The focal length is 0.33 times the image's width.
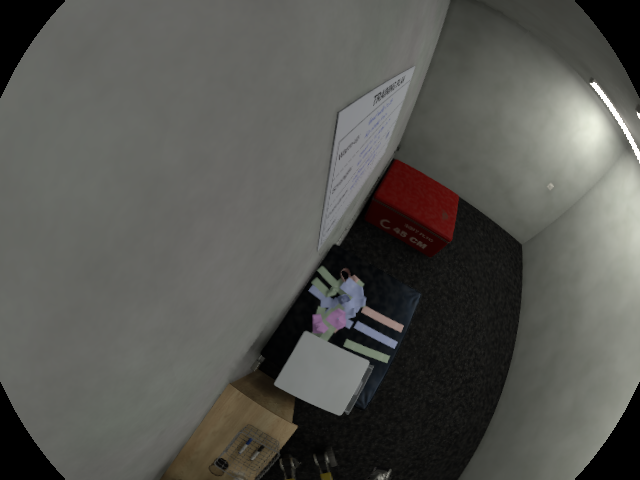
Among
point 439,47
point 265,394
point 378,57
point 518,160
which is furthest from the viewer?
point 518,160

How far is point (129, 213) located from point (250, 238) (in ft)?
0.90

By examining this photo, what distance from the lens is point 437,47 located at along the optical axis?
1.34 metres

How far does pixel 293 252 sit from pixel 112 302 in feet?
2.04

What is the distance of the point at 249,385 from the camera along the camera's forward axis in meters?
1.02

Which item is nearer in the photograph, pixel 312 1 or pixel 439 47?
pixel 312 1

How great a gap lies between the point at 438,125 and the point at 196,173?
2.89m

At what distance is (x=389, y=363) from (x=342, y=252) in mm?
822

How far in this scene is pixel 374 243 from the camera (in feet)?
7.25

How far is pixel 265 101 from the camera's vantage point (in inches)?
9.38

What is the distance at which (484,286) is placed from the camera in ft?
6.72

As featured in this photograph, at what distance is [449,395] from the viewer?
1.45 meters

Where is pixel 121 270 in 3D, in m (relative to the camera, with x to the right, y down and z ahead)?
(-0.219, 0.034, 0.157)

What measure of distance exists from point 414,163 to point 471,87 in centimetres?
145.7

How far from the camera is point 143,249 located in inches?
7.12

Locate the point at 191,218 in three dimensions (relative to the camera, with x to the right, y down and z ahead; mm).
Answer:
(-167, -28, 237)

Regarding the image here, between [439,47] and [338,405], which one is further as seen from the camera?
[439,47]

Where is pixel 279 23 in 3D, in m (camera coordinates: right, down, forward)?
(-0.049, -0.264, 0.156)

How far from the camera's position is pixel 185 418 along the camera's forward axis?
49.1 centimetres

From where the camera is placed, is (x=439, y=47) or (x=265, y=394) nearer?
(x=265, y=394)

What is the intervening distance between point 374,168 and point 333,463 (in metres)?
2.46

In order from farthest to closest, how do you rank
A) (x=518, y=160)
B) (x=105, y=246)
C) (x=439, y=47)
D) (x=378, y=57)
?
(x=518, y=160)
(x=439, y=47)
(x=378, y=57)
(x=105, y=246)

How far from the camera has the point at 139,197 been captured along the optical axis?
15.1 centimetres
